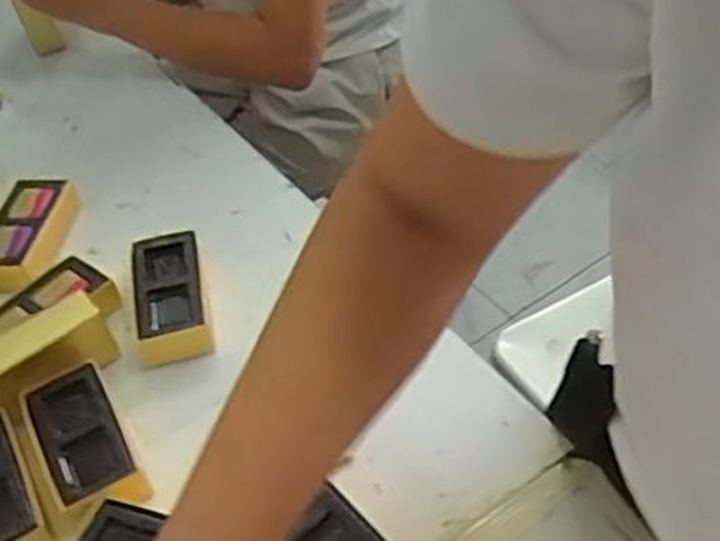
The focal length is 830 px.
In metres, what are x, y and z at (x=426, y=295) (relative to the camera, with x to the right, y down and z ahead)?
(0.027, 0.010, 0.337)

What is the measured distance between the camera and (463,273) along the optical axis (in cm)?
35.9

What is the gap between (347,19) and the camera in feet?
3.50

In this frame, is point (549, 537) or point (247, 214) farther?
point (247, 214)

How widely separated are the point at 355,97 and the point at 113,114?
1.132ft

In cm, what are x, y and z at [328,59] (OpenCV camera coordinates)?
(-4.1, -27.1, 107.8)

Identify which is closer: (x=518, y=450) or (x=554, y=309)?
(x=518, y=450)

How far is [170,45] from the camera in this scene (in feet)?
3.04

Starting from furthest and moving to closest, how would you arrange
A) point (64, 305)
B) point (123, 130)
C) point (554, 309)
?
point (554, 309) → point (123, 130) → point (64, 305)

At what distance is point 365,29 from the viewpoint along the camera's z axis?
108.2cm

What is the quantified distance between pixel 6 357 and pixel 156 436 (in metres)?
0.12

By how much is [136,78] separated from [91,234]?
30.1 cm

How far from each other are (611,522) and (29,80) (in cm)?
81.5

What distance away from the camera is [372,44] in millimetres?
1094

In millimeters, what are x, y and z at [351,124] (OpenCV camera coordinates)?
(-12, -197, 1133)

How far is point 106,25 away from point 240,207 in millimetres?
299

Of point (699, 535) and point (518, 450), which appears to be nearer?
point (699, 535)

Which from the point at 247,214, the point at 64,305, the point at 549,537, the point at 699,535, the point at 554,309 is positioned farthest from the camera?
the point at 554,309

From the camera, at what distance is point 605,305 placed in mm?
1009

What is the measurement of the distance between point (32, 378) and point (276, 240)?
235 millimetres

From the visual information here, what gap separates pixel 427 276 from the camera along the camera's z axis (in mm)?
333

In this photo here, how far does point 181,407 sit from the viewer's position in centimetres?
61.7

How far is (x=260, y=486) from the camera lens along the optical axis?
0.949 feet
